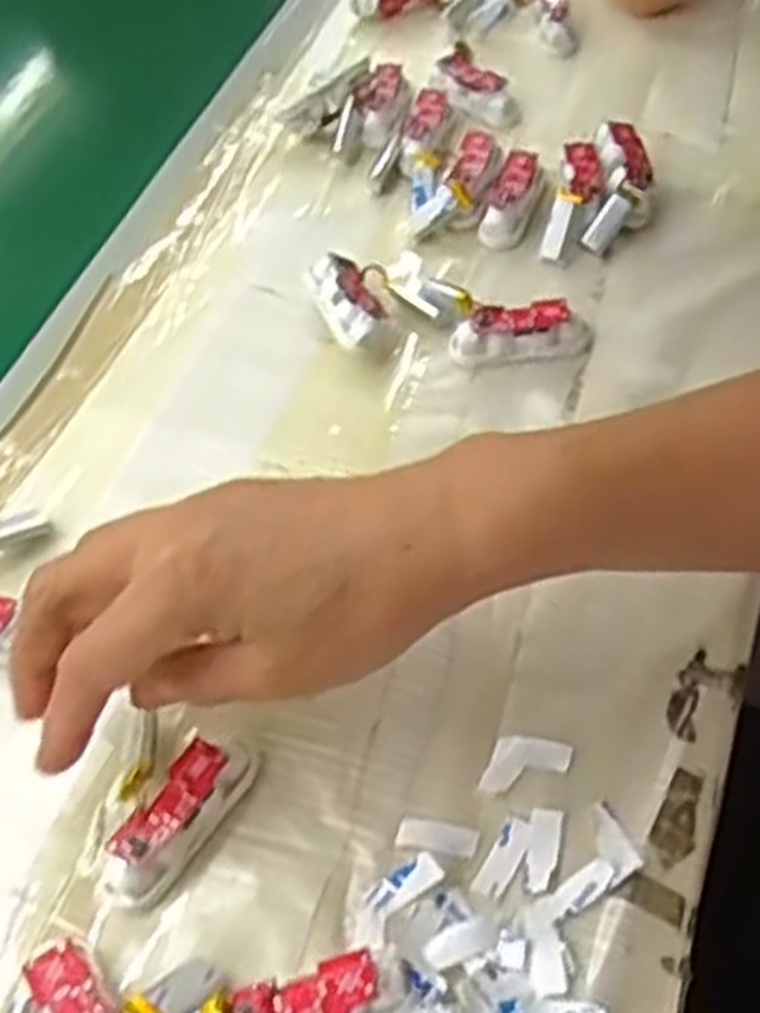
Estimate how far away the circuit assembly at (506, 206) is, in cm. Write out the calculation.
Endpoints: (532, 150), (492, 249)
Physical size ~ 5.4 cm
Size in pixels = sqrt((532 - 492)**2 + (249 - 150)**2) = 107 px
Focal length ~ 1080 px
Depth = focal length * physical size / size in pixels = 1080 * 5.4 / 107 = 54.5 cm
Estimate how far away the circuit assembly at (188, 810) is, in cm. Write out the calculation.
Endpoints: (235, 745), (111, 902)
Physical size ~ 6.6 cm
Size in pixels = sqrt((235 - 111)**2 + (902 - 745)**2) = 200 px
Depth = focal length * physical size / size in pixels = 1080 * 6.6 / 200 = 35.6 cm
